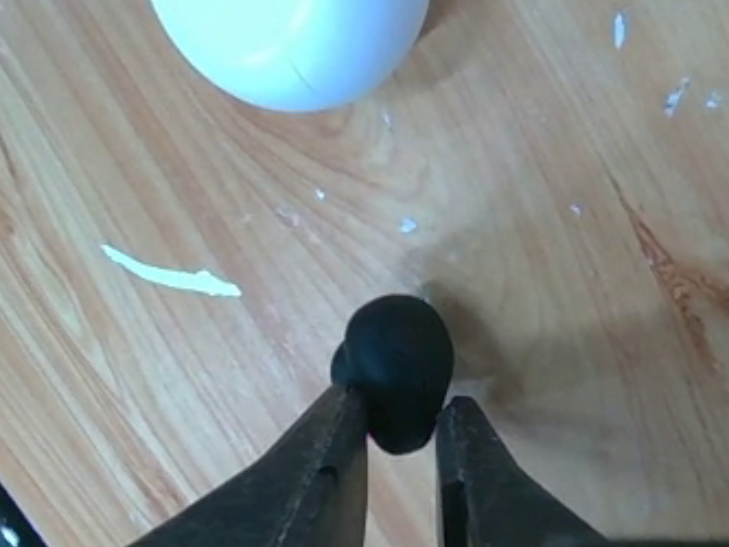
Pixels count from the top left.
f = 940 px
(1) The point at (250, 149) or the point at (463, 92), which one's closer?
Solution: the point at (463, 92)
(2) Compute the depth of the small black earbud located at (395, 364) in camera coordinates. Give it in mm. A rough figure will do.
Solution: 140mm
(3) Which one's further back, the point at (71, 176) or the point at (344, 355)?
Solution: the point at (71, 176)
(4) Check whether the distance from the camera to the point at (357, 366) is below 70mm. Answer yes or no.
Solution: no
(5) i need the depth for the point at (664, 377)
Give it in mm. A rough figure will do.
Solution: 131mm
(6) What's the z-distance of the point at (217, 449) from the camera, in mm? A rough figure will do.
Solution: 197mm
